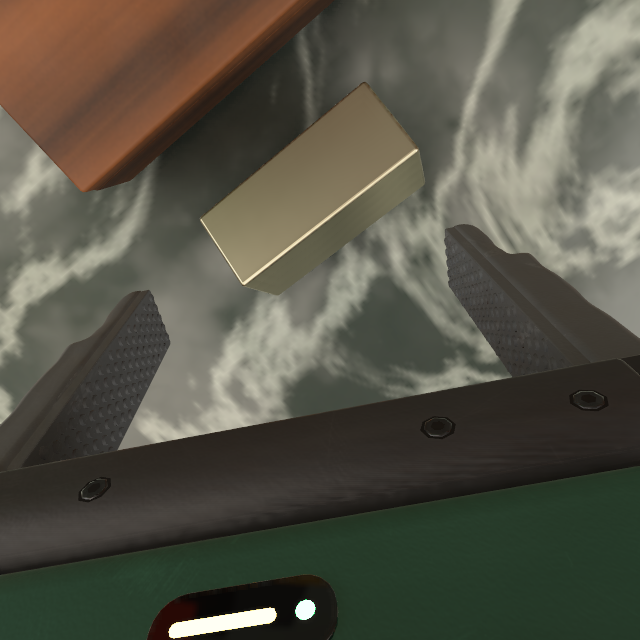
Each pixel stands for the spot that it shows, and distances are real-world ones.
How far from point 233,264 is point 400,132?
95 millimetres

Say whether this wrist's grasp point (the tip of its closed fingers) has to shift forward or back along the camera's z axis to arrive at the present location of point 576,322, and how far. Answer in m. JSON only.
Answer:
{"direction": "back", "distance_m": 0.082}

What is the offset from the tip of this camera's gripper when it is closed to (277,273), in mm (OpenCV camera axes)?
(-14, -11, 53)

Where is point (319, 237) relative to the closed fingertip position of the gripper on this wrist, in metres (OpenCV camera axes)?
(0.007, -0.027, 0.044)

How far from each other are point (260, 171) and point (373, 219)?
0.063 metres

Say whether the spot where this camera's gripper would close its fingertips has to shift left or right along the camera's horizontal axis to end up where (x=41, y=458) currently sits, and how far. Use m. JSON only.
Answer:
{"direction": "left", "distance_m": 0.053}

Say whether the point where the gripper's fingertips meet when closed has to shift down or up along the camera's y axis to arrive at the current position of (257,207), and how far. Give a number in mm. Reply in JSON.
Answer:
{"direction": "up", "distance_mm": 40}

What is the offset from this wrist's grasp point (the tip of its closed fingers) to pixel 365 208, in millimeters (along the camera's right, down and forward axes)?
(29, -41, 46)

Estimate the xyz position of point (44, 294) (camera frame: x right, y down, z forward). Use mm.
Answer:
(-173, -16, 307)

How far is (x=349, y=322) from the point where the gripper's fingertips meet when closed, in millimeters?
141

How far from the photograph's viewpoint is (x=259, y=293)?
0.313 m

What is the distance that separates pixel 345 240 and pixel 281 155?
55mm

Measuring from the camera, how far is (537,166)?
292 millimetres

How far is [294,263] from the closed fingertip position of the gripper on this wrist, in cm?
5.7

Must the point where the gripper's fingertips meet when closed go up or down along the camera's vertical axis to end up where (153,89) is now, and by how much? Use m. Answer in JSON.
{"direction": "up", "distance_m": 0.082}

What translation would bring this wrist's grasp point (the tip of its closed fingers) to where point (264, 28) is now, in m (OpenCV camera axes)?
(-0.015, -0.104, 0.009)

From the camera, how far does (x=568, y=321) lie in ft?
0.341

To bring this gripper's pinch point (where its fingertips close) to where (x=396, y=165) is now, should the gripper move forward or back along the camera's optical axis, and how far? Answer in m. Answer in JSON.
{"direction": "forward", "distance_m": 0.026}

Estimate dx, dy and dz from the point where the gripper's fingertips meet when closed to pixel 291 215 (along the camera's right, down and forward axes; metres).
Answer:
(-0.006, -0.036, 0.037)

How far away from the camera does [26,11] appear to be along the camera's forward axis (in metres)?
0.189
